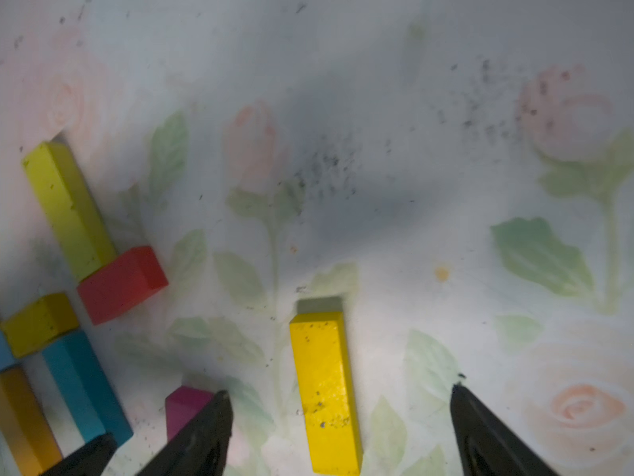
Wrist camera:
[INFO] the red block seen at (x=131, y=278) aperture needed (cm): 3.2
